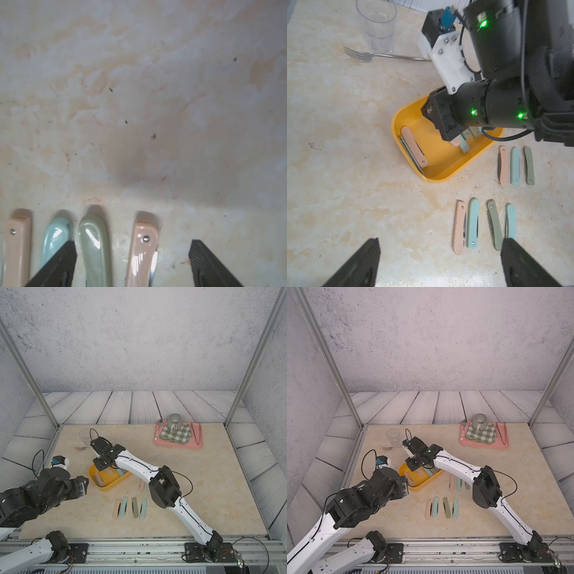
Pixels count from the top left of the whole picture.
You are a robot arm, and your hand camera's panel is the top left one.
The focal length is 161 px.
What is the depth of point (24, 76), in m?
0.157
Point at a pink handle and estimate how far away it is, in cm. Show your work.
Location: (141, 248)
Endpoints: (130, 253), (153, 256)
Size in the image = √((153 - 130)² + (256 - 253)²) = 23 px
Physical size ≈ 2.2 cm
Distance from the camera = focal length · physical size / size in the image = 161 · 2.2 / 23 = 15.4 cm
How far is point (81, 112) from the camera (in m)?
0.155
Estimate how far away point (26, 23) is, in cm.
14.9
